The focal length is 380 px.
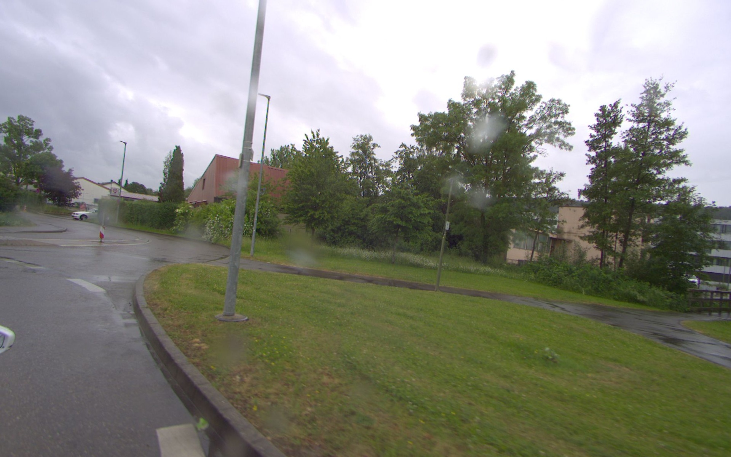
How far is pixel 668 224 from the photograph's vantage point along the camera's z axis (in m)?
27.3

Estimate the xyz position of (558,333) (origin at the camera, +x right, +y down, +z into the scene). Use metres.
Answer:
(4.20, 2.00, 8.26)

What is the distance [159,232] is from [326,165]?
17.9 meters

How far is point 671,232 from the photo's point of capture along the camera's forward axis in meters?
26.6

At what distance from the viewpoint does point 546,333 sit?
27.0ft

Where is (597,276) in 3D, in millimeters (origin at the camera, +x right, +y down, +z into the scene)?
(13538, 2108, 22029)

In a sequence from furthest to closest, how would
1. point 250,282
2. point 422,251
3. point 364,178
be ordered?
point 364,178 > point 422,251 > point 250,282

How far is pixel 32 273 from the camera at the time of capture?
25.7 feet

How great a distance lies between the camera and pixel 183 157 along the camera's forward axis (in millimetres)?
35588

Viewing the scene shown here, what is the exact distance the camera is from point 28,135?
6240cm

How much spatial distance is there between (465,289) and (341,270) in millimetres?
5884

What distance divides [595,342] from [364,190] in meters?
40.5

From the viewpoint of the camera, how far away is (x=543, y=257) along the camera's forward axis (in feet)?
101

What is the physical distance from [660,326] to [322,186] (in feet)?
59.8

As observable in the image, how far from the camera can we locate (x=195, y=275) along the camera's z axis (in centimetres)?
960

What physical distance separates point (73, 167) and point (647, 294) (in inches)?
2609

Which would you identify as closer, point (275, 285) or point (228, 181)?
point (275, 285)

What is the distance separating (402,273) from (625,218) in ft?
55.6

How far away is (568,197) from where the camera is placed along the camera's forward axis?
38.1 meters

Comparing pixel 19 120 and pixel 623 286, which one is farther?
pixel 19 120

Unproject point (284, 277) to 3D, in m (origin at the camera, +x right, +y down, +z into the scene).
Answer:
(-2.72, 1.22, 12.39)

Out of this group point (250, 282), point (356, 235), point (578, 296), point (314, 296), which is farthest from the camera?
point (356, 235)

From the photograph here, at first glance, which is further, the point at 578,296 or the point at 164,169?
the point at 164,169
